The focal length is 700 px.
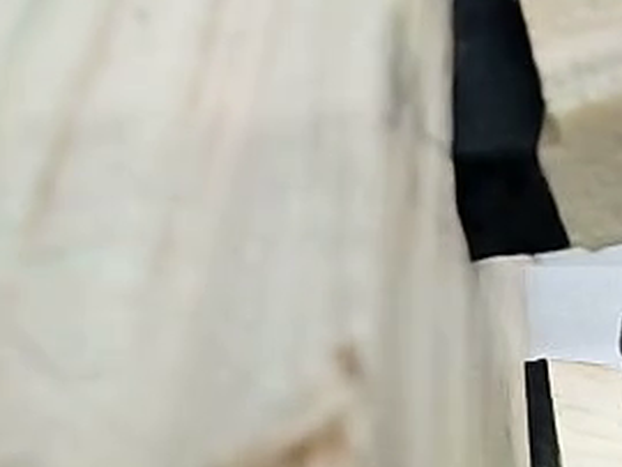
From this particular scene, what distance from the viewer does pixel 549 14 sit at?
0.057 meters

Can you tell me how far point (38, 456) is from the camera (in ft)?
0.133

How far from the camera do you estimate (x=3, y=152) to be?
0.176 feet

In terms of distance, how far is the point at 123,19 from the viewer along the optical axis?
0.062 meters

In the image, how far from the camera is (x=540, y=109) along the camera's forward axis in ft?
0.176

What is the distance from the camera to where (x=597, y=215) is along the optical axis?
0.184ft

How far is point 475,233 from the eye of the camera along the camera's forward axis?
61 millimetres

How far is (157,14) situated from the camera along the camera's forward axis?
0.062 metres

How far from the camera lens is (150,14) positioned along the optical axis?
6.2cm
